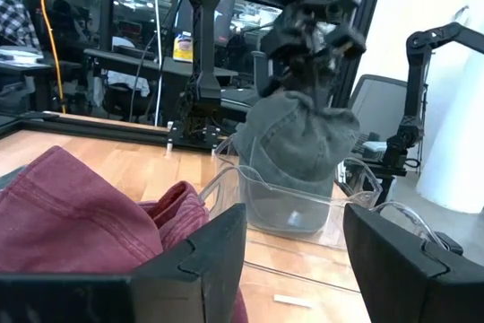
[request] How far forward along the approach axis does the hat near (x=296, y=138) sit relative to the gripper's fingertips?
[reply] Roughly 29.1 cm.
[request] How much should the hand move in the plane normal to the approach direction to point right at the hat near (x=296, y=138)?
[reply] 2.3 cm right, 4.8 cm down.
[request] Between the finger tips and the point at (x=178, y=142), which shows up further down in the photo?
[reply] The finger tips.
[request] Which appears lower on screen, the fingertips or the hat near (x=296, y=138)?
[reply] The fingertips.
